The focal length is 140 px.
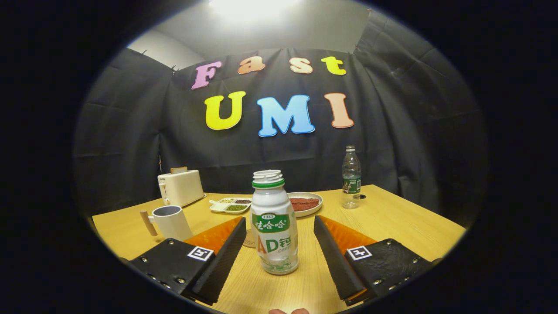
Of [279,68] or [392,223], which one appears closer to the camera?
[392,223]

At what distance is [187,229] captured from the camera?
0.223m

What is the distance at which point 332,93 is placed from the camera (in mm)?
838

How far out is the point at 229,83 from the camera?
0.853m

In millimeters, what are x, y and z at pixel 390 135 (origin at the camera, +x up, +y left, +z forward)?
(206, -709, 728)

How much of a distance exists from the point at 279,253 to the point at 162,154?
1.272m

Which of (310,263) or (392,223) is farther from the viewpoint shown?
(392,223)

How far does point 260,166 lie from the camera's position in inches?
33.26

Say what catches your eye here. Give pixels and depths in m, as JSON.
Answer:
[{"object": "bottle", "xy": [273, 226], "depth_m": 0.144}]

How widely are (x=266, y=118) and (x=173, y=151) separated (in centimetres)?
78.2

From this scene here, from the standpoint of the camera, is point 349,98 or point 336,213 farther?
point 349,98

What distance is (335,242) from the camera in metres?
0.088

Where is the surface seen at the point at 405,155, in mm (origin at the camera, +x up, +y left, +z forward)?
(53, -742, 626)

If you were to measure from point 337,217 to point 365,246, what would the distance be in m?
0.343

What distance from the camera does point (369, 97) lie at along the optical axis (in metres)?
0.783

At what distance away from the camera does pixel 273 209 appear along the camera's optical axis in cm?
14.7

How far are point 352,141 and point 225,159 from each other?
32.45 inches

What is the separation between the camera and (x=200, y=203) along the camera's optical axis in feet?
1.828
